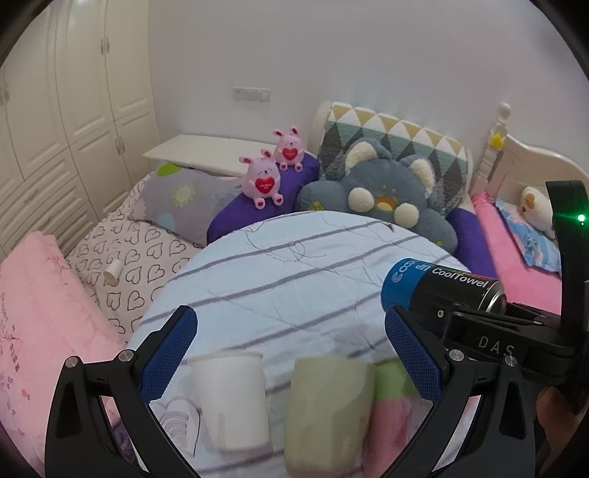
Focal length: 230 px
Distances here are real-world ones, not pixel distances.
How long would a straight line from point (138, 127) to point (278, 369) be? approx. 76 in
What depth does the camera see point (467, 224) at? approx. 26 in
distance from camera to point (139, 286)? approx. 29 in
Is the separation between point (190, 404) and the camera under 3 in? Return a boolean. false
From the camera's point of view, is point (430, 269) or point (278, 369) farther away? point (278, 369)
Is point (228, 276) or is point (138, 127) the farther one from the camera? point (138, 127)
